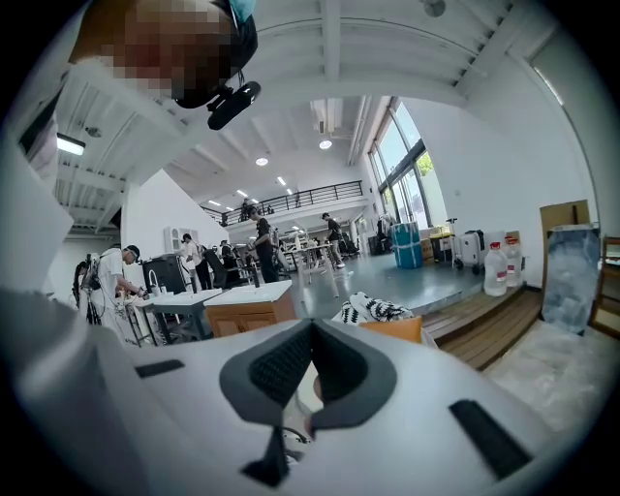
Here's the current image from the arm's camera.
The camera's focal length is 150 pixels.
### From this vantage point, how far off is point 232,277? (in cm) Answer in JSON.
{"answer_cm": 218.9}

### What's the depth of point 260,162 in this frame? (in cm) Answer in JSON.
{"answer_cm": 590.2}

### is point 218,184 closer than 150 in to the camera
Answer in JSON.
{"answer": false}

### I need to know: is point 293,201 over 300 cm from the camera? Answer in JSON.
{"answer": true}

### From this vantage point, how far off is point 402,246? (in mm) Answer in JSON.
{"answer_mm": 2716}

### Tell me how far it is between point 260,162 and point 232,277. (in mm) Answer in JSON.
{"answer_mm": 5857}

